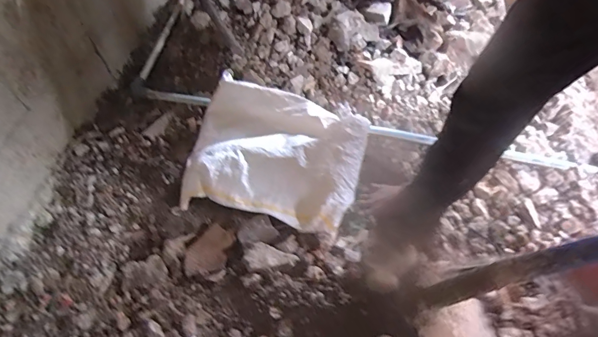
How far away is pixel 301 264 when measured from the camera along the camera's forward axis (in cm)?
83.7

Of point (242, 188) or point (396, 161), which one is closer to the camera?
point (242, 188)

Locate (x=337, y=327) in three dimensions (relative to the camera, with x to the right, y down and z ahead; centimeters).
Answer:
(7.6, 31.8, 78.0)

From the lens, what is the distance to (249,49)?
116.3 cm

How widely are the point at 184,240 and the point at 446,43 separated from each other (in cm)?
94.8

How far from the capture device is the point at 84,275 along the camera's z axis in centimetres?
88.3

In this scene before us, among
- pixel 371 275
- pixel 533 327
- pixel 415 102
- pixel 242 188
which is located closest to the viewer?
pixel 533 327

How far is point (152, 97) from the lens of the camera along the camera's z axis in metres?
1.143

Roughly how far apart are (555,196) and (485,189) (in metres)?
0.177

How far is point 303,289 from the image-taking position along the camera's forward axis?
79.4 centimetres

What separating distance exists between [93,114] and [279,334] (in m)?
0.799

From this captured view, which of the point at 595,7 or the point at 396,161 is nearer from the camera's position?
the point at 595,7

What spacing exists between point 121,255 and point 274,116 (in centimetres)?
50.6

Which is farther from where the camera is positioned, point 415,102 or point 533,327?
point 415,102

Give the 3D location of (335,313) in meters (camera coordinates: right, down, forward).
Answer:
(0.073, 0.292, 0.784)

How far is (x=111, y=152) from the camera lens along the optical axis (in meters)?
1.069

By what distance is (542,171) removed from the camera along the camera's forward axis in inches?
39.75

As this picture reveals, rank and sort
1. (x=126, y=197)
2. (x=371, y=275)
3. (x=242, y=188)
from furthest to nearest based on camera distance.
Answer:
1. (x=126, y=197)
2. (x=242, y=188)
3. (x=371, y=275)

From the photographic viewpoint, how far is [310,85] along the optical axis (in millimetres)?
1134

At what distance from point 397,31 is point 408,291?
78.6cm

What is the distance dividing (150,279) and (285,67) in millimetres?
672

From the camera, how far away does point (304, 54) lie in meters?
1.155

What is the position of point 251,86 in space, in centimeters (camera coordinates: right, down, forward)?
(-12.7, -22.0, 105.2)
